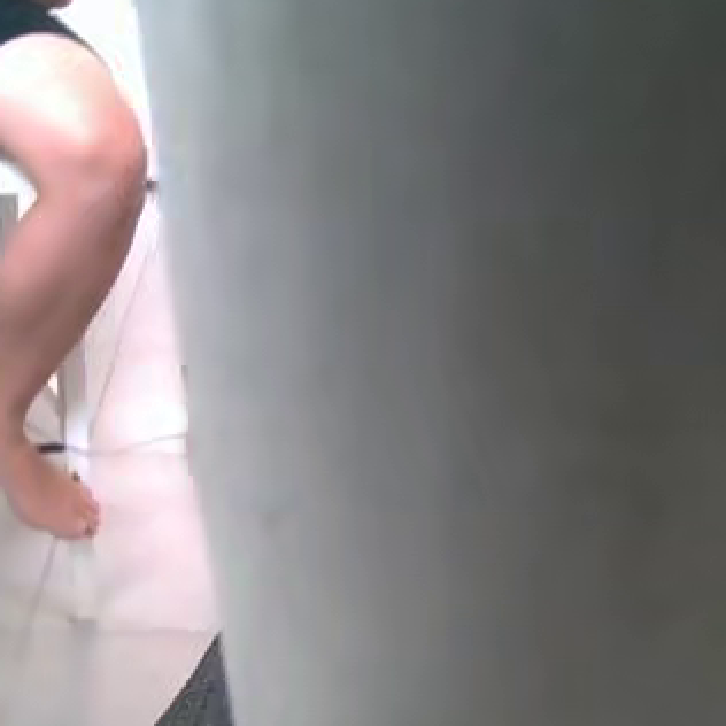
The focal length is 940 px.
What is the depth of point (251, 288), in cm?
5.1
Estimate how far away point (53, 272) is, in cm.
93.7
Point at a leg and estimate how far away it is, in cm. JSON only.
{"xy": [35, 95], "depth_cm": 89.6}
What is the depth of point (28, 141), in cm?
89.9
